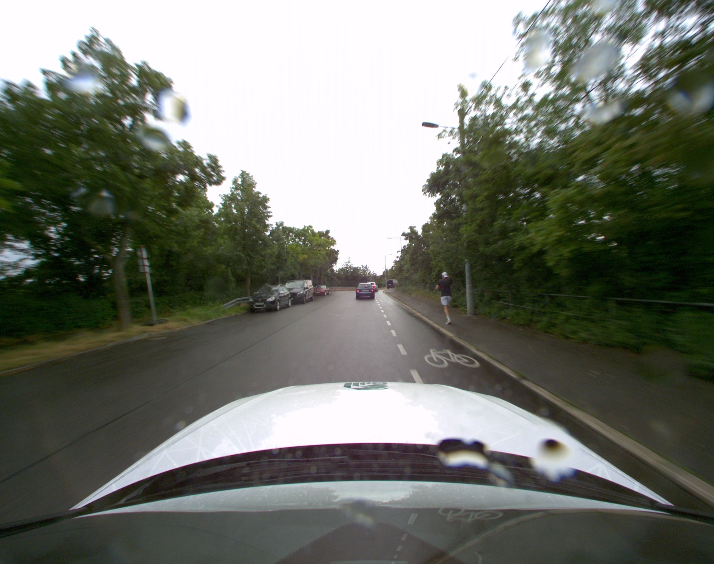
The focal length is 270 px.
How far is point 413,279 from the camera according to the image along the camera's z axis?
3024 cm

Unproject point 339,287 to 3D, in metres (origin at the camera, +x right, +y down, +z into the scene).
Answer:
(-4.32, 1.43, 51.59)

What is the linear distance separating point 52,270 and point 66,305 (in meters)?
3.24

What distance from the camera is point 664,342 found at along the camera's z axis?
452cm

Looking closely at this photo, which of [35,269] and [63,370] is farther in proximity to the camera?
[35,269]

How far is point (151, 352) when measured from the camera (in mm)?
6471

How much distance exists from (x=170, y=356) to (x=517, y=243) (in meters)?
9.31

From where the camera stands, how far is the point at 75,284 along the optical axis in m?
12.3

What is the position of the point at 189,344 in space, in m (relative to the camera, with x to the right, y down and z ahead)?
(-4.74, 1.73, 7.33)

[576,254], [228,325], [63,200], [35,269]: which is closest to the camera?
[576,254]

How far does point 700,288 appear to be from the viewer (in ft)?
13.1

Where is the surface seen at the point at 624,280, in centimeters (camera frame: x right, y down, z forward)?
(501, 0, 511)

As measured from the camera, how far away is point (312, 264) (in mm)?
34529

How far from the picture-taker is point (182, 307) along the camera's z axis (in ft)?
53.9

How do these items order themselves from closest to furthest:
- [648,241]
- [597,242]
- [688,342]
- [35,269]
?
1. [688,342]
2. [648,241]
3. [597,242]
4. [35,269]

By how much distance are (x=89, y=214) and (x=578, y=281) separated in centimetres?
1362

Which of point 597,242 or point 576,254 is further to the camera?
point 576,254

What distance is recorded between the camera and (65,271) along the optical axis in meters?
12.0

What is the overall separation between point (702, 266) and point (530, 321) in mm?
4363

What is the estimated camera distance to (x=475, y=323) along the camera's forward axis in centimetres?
925

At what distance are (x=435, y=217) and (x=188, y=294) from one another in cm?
1611

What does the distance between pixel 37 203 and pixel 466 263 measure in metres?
14.7

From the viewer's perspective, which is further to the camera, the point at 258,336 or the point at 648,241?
the point at 258,336
